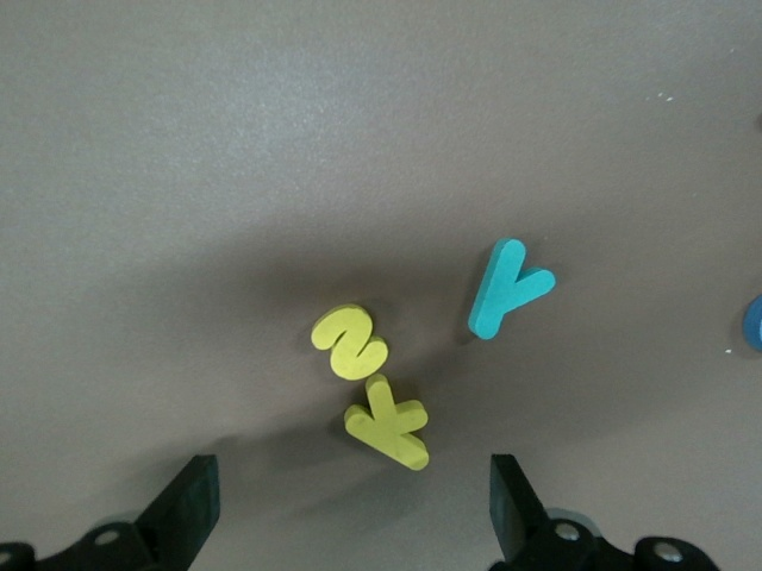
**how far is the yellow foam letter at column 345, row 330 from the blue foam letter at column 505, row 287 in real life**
5.6 centimeters.

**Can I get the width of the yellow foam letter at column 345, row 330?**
1.7 centimeters.

